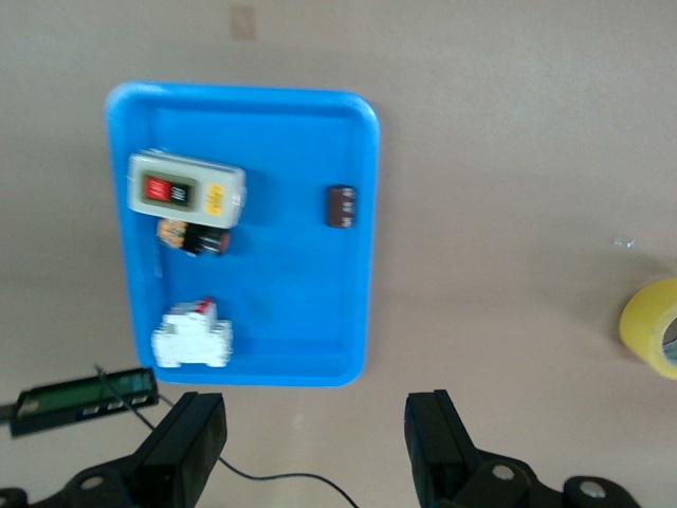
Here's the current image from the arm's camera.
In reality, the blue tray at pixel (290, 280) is 26 centimetres wide.
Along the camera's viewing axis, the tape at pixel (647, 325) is 47 centimetres out.
